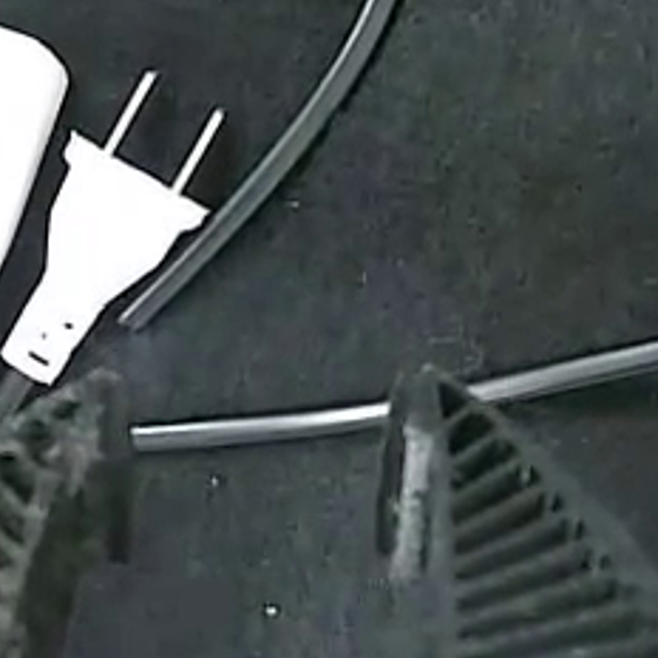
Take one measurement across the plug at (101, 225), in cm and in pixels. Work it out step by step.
Actual span: about 1.9 cm
Endpoints: (62, 189), (149, 270)
Span in the image = sqrt((149 - 62)^2 + (270 - 189)^2) = 119 px
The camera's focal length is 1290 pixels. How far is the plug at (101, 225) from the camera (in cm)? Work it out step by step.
Depth = focal length * actual span / span in the image = 1290 * 1.9 / 119 = 20.6 cm
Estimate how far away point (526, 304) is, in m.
0.204
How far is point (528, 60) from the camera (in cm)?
20.6
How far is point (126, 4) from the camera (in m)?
0.213
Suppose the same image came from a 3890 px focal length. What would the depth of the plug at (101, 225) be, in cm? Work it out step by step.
Depth = focal length * actual span / span in the image = 3890 * 1.9 / 119 = 62.1 cm
